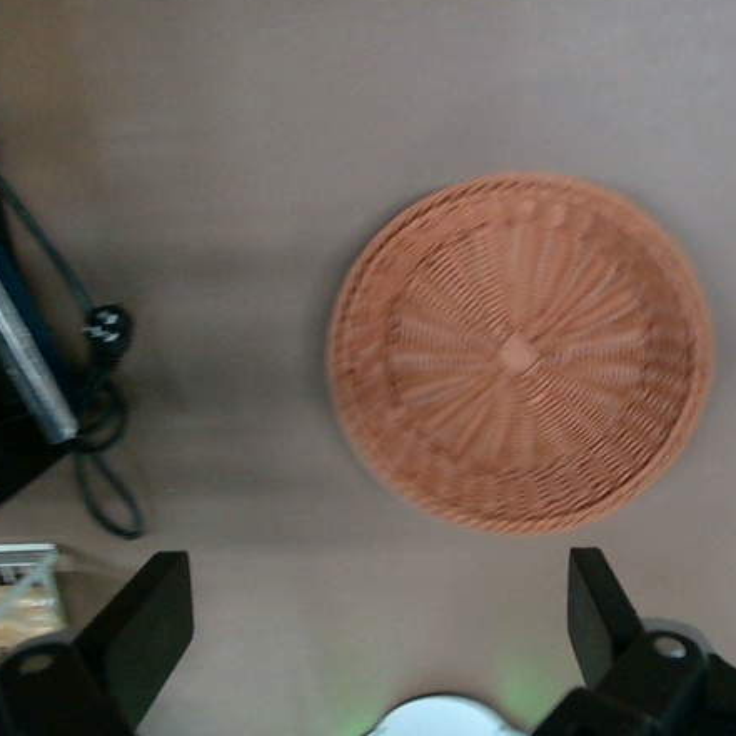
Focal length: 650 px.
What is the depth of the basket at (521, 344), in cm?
49.8
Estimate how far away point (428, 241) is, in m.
0.499
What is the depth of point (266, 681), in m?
0.676
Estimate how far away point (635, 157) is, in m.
0.502
